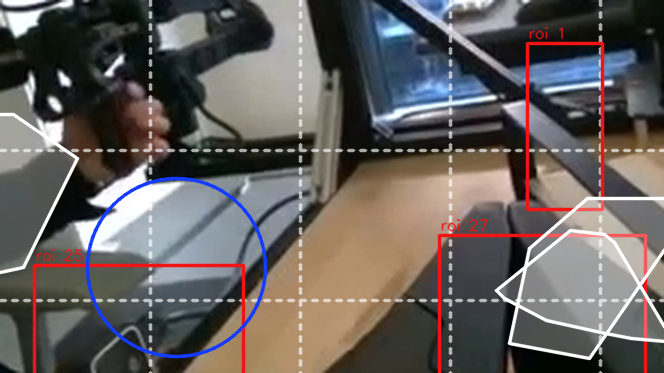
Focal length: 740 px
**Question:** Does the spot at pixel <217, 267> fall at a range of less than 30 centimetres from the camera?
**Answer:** No.

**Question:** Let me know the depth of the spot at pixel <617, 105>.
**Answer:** 76.7 centimetres.

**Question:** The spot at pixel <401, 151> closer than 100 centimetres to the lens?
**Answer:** Yes.

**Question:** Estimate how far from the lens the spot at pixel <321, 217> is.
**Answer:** 73.8 centimetres.

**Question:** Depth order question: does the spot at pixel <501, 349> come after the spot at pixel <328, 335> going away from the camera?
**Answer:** No.

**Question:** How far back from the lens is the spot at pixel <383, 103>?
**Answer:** 89.4 centimetres.

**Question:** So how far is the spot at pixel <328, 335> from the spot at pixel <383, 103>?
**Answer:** 42.5 centimetres.

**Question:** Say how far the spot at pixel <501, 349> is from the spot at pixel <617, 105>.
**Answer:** 76.7 centimetres.

